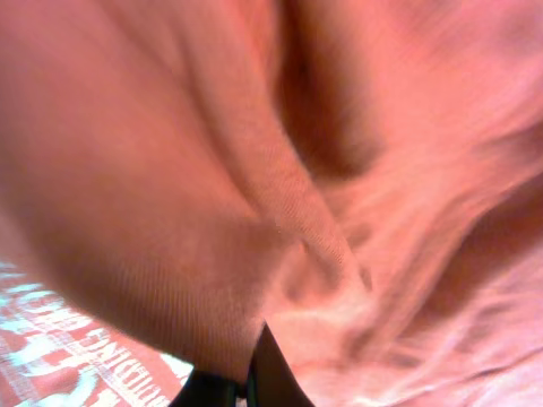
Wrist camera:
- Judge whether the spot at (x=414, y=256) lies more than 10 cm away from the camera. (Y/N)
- Y
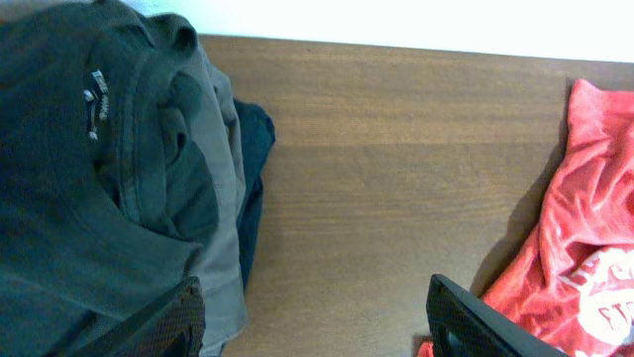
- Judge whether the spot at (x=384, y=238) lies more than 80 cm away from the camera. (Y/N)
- N
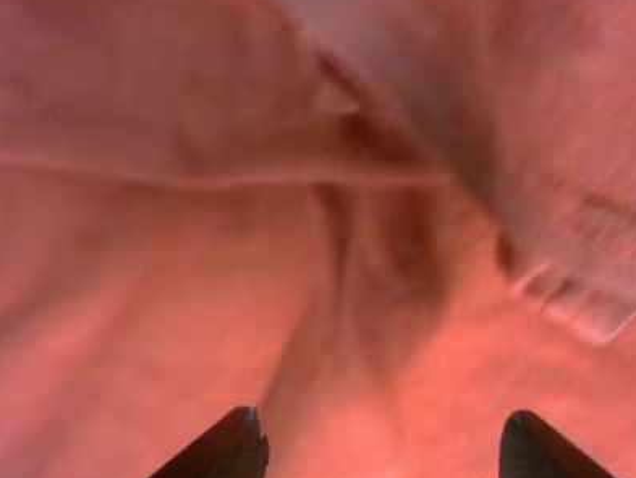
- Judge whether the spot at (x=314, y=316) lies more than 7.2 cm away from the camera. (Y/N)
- Y
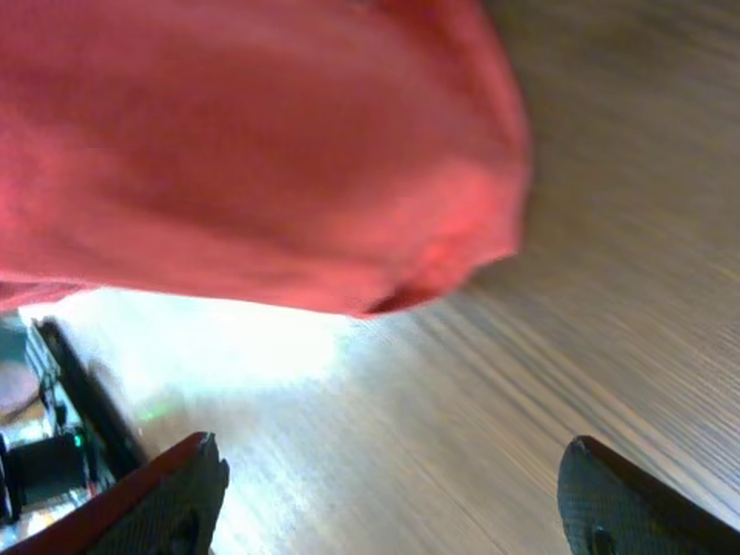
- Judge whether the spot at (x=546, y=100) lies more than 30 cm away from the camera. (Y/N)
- N
